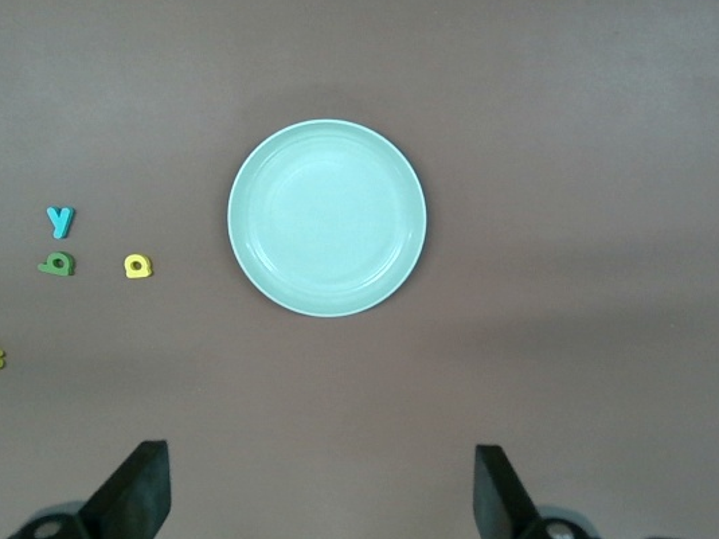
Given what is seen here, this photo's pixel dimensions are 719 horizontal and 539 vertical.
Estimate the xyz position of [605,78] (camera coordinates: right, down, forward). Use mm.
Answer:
(246, -191, 516)

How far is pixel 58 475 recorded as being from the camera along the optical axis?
609mm

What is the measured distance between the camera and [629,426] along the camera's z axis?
0.60 meters

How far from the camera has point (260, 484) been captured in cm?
61.3

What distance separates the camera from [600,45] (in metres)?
0.51

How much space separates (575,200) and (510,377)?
0.20 m

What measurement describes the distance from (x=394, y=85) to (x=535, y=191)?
0.18 metres

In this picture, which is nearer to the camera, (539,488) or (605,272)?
(605,272)

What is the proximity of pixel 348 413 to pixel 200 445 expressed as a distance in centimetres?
17.6

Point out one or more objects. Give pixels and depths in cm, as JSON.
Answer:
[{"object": "green plate", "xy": [327, 218], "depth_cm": 54.1}]

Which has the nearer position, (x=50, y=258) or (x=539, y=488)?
(x=50, y=258)

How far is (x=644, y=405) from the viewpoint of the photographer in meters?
0.59

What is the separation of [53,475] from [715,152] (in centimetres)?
81.9

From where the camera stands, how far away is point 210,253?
1.812 ft

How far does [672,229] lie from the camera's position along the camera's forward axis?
549 mm

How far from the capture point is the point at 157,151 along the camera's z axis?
52.9cm

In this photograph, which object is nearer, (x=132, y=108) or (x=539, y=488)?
(x=132, y=108)

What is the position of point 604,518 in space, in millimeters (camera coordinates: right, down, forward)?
(296, 301, 624)
